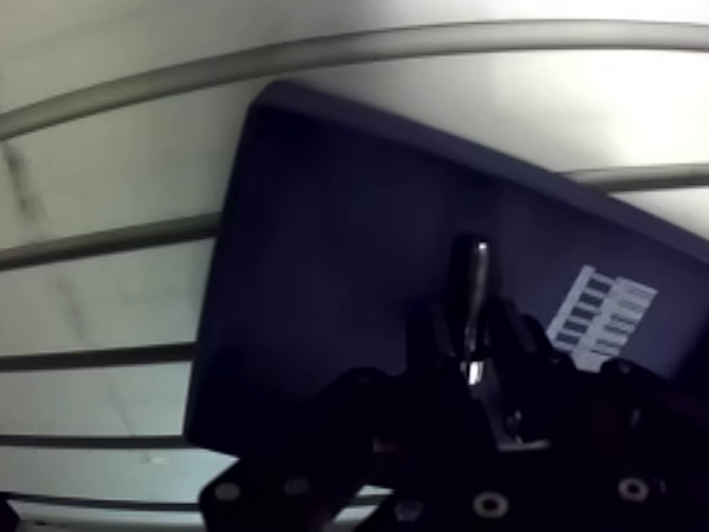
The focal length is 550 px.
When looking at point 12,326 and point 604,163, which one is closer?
point 604,163

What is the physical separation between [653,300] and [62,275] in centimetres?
22.3

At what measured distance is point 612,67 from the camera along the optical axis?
14.9 cm

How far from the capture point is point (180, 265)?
184 millimetres

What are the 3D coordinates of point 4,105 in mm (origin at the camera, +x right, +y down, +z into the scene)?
(-120, -55, 152)

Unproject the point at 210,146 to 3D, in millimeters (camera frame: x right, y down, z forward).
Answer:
(-45, -37, 163)

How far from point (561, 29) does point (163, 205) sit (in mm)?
140

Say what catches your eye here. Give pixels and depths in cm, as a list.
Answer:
- white barcode label [602, 314]: 18.4 cm

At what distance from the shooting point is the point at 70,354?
0.211 m

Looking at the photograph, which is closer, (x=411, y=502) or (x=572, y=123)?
(x=411, y=502)

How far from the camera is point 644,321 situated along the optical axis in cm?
18.6

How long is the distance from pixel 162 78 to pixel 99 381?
130mm

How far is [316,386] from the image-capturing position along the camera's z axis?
20.0cm

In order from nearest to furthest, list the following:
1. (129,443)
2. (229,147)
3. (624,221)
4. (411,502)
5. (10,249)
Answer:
(411,502) < (624,221) < (229,147) < (10,249) < (129,443)

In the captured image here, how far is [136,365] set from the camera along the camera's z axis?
8.12 inches

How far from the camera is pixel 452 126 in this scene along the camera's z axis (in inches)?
6.30

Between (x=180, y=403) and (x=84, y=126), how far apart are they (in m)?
0.119

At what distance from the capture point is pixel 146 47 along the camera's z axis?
0.479 feet
